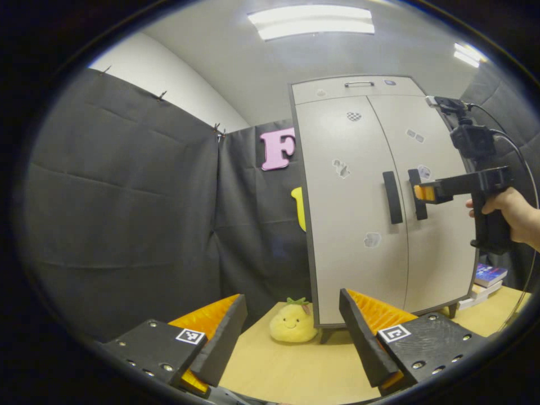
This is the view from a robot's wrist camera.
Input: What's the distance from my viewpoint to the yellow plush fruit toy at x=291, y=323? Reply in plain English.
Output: That's 51.6cm.
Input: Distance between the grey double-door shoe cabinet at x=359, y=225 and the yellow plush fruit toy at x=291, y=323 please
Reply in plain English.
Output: Around 47.5cm.
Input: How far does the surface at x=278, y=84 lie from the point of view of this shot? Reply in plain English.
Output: It's roughly 187.0cm from the lens.
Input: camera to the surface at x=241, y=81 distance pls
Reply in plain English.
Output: Looks like 179.9cm.
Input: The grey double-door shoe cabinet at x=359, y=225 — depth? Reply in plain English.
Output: I'd estimate 42.7cm.
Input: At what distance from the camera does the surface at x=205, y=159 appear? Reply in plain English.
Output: It's roughly 115.1cm from the lens.
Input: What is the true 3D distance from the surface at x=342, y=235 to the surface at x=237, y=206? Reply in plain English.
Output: My estimate is 80.3cm.
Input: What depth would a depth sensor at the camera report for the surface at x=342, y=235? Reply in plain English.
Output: Approximately 44.1cm.
